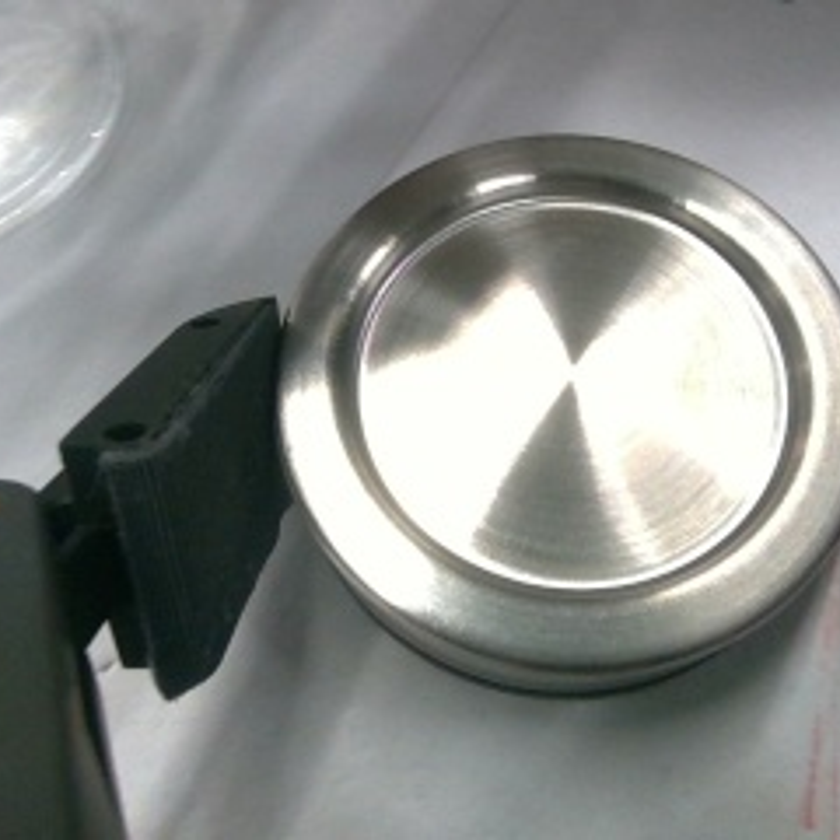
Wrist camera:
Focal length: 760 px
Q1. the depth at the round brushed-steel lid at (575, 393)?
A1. Roughly 8.5 centimetres

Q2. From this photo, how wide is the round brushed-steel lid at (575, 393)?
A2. Roughly 6.5 centimetres

